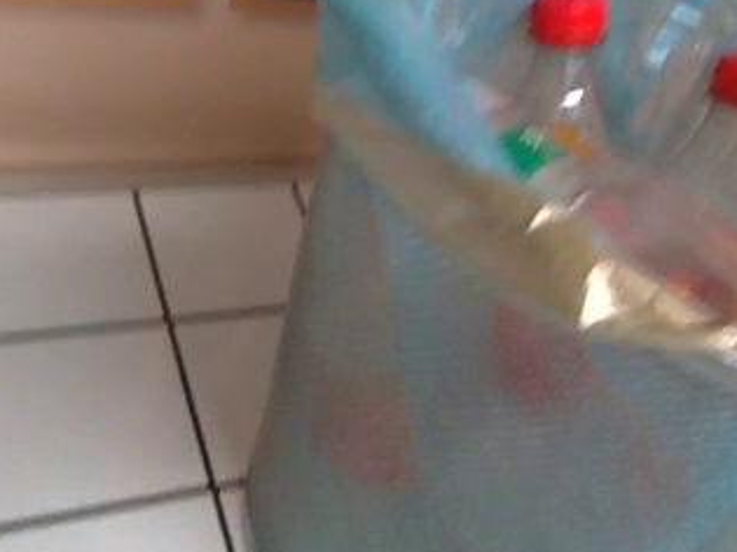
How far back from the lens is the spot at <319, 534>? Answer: 0.338m
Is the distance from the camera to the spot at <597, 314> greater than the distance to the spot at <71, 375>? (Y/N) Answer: N
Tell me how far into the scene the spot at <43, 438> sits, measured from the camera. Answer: 0.433m
